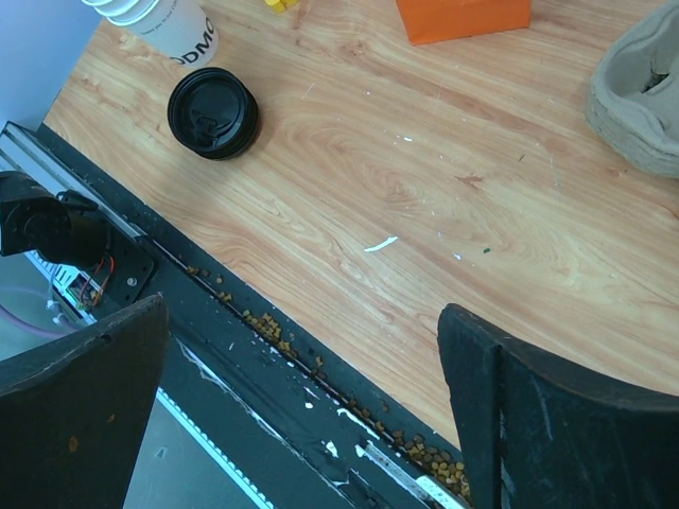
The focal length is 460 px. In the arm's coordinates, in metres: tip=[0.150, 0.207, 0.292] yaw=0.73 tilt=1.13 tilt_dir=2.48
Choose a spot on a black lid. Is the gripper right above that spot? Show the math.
Black lid: pixel (213, 108)
Where the gripper would land: (435, 335)
Gap right in the picture ≈ -0.216 m
Gap up in the picture ≈ 0.247 m
Picture right, in the arm's axes = (cos(yaw), sin(yaw)) = (cos(0.73), sin(0.73)) = (0.745, 0.667)
Picture up, in the arm's axes = (-sin(yaw), cos(yaw)) = (-0.667, 0.745)
Move = gap right · picture right + gap up · picture up = -0.216 · (0.745, 0.667) + 0.247 · (-0.667, 0.745) = (-0.326, 0.040) m
Target = tip + move = (0.150, 0.207) + (-0.326, 0.040) = (-0.176, 0.247) m
Length of the move = √((-0.326)² + 0.040²) = 0.328 m
Lined up (within 0.02 m)? 0.328 ≥ 0.02, so no
